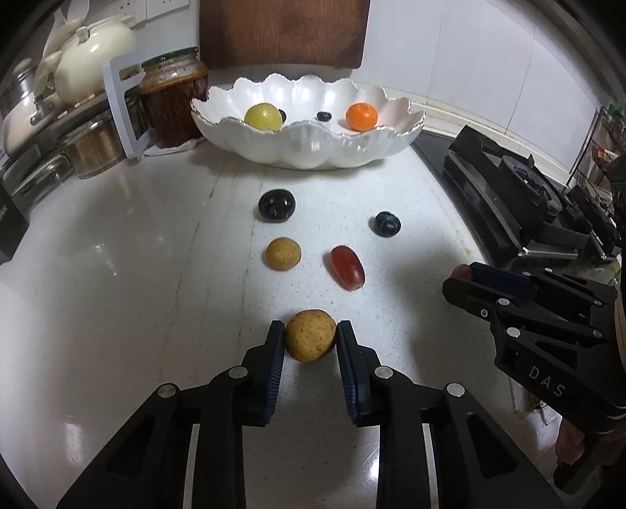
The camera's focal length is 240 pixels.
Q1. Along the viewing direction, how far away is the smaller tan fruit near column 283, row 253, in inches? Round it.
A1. Approximately 6 in.

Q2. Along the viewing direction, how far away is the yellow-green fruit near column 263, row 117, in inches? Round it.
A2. Approximately 9 in.

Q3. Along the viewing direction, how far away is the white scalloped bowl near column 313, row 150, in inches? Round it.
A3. Approximately 7 in.

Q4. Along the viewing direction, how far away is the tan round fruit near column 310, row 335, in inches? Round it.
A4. Approximately 4 in.

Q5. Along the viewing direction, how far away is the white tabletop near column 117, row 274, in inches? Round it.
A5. Approximately 6 in.

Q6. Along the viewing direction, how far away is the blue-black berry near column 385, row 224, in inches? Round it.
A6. Approximately 7 in.

